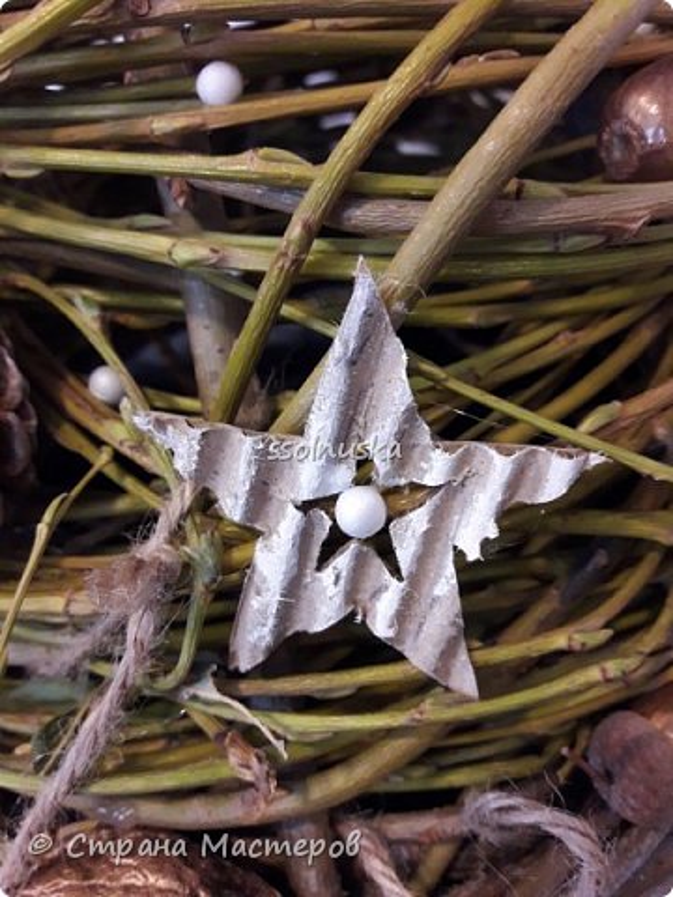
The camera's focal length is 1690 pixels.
How far off is the star-shaped cutout at pixel (331,469) from the white round bead at pixel (359,511) (cm)?

0.7 cm.

Estimate the camera's range to the star-shaped cutout at pixel (331,469). I need it in cm.

22.8 cm.

What's the distance from my viewpoint to the white round bead at pixel (359,511) (cm)?

22.6 cm.

Which sits further from the lens, point (28,357) or point (354,427)?

Point (28,357).

How far apart are point (45,131) and point (28,357) in real space, point to point (cm)?

3.7 cm.

what depth is point (73,415) at
I need it in cm.

25.6 cm.

distance camera point (45,131)
I need it in cm.

24.3 cm.

